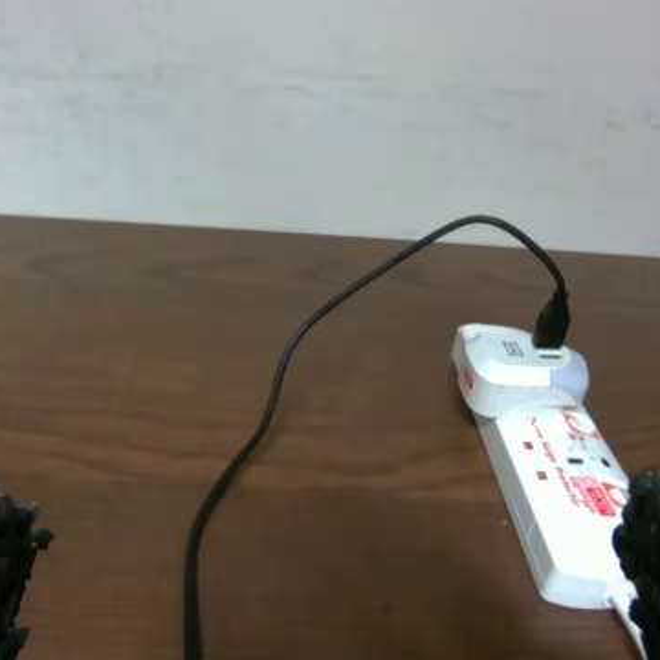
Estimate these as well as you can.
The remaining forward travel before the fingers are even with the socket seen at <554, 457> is 19 centimeters.
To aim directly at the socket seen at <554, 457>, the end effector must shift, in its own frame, down.
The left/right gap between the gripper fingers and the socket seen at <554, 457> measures 13 centimeters to the right.
